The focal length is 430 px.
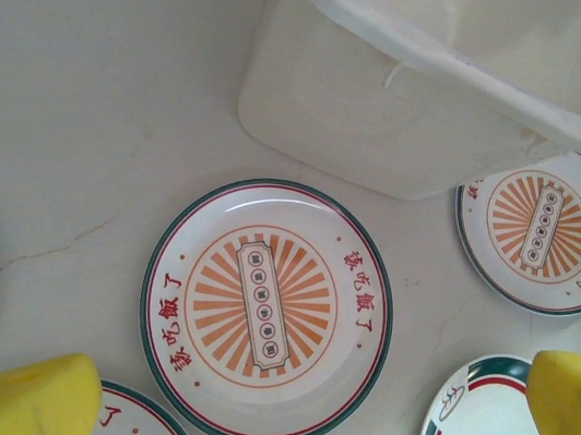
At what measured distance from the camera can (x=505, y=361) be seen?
0.350 m

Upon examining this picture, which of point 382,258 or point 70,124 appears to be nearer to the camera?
point 70,124

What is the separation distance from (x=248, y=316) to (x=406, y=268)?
0.465 ft

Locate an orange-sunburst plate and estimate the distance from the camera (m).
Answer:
[267, 312], 0.305 m

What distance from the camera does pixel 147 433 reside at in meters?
0.252

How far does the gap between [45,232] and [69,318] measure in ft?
0.182

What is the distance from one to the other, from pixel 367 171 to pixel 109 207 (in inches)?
7.26

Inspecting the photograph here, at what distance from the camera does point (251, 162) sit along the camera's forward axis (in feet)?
1.086

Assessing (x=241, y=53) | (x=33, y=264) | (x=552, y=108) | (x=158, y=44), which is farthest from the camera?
(x=241, y=53)

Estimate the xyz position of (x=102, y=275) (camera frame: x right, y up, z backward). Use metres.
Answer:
(-0.119, -0.037, -0.275)

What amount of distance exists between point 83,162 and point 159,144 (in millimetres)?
51

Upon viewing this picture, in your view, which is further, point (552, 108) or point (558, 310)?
point (558, 310)

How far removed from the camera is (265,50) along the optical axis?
241 millimetres

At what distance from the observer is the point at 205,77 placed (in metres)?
0.334

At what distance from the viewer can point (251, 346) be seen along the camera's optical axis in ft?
0.971

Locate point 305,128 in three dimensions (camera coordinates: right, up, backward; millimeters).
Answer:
(10, 60, -290)

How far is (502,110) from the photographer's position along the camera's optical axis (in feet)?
0.652

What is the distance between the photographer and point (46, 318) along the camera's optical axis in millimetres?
258
